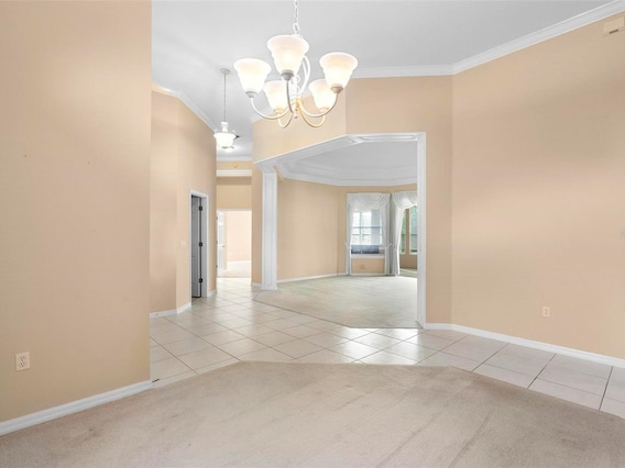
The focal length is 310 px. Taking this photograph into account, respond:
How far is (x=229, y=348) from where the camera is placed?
3460 millimetres

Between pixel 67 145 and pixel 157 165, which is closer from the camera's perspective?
pixel 67 145

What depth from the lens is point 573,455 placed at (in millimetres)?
1824

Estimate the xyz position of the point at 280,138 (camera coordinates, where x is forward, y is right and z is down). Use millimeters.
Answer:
(5584, -582, -1695)

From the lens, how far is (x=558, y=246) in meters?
3.38

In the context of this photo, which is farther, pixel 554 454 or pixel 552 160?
pixel 552 160

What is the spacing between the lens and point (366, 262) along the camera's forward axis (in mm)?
9782

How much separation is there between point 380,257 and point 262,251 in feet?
13.9

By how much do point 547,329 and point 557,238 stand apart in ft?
3.24

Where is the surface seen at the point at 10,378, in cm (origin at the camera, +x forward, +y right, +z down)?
(198, -194, 93)

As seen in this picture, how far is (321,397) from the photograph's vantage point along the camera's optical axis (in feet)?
8.02

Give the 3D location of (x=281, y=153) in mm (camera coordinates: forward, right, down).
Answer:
(5577, -562, -1438)

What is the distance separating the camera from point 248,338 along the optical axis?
12.5ft

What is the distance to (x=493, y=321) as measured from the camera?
12.6 ft

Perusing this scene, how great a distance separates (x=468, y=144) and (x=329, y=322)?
9.94 feet

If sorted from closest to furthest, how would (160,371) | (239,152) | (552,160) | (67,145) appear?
(67,145)
(160,371)
(552,160)
(239,152)

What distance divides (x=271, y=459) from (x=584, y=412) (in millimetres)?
2212

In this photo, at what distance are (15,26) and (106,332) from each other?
213cm

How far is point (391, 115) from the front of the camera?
4.27 meters

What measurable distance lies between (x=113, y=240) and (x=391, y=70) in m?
3.88

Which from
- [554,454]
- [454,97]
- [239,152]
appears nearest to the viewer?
[554,454]

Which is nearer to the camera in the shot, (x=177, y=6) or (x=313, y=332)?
(x=177, y=6)

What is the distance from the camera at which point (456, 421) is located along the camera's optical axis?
2.13 meters
